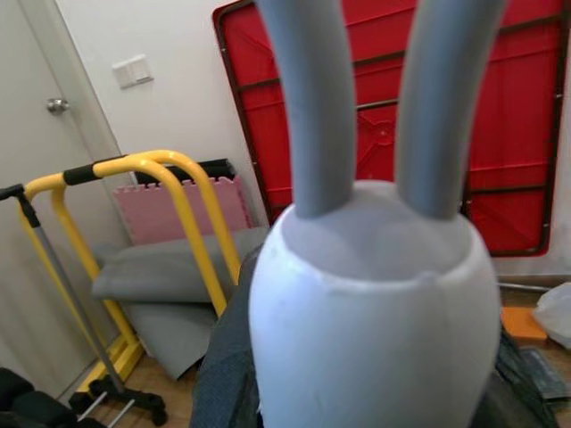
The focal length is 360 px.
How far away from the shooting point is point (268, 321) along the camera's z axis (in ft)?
0.210

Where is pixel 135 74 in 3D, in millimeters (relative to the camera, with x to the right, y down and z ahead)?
(-544, -483, 1277)

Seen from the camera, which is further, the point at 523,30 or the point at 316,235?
the point at 523,30

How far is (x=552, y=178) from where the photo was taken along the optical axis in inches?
37.80

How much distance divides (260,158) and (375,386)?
1.169 meters

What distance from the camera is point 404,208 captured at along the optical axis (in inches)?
2.63

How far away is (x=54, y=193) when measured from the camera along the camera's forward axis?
3.497ft

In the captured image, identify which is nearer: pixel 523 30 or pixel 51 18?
pixel 523 30

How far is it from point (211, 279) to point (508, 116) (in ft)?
3.070

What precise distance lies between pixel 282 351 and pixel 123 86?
146.9 cm

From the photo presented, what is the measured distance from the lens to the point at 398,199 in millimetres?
68

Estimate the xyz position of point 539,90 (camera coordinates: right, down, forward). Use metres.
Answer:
(0.618, -0.293, 0.884)

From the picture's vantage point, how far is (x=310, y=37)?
0.051 meters

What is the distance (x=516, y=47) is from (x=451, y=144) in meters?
1.024

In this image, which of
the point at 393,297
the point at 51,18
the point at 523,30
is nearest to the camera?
the point at 393,297

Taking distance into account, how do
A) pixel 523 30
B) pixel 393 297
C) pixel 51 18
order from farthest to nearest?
pixel 51 18, pixel 523 30, pixel 393 297

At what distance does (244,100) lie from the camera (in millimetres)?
1129

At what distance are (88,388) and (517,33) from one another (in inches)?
62.20

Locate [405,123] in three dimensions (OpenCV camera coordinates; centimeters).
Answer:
(2.0, -1.5, 6.1)

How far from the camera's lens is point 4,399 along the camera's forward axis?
64.6cm

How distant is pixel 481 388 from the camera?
0.220 feet

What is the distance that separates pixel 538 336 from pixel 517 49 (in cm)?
75.4

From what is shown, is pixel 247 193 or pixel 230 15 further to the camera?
pixel 247 193
